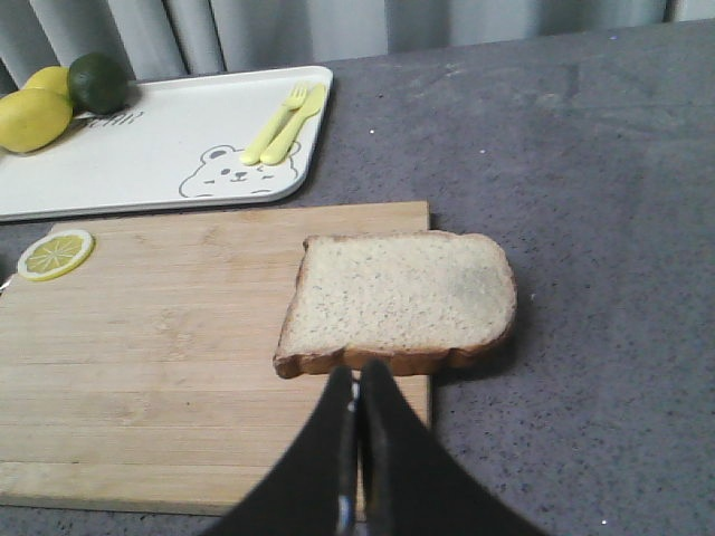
larger camera distance the bread at pixel column 399, row 299 or point column 391, row 82: Point column 391, row 82.
closer to viewer the cutting board at pixel column 169, row 336 vs point column 589, row 116: The cutting board at pixel column 169, row 336.
dist point column 99, row 34 to point column 411, row 168: 530 mm.
d_depth(point column 99, row 34, point column 623, row 497): 500 mm.
point column 105, row 443 range from camera: 309 mm.
point column 411, row 168 z-depth: 498 mm.
Euclidean the cutting board at pixel column 169, row 336–the bread at pixel column 399, row 299: 154 mm.
camera-to-point column 154, row 318 distance: 377 mm.
